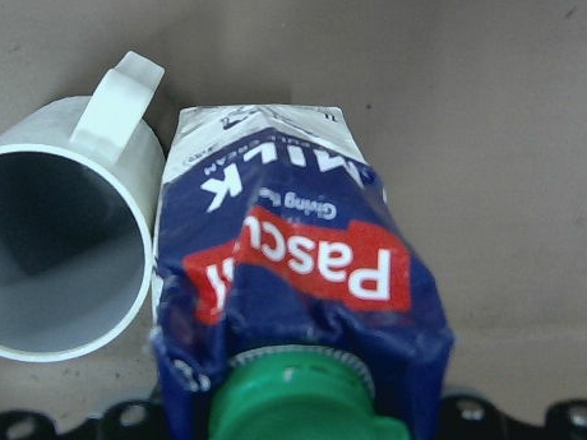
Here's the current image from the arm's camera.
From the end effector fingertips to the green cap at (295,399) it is 56 mm.
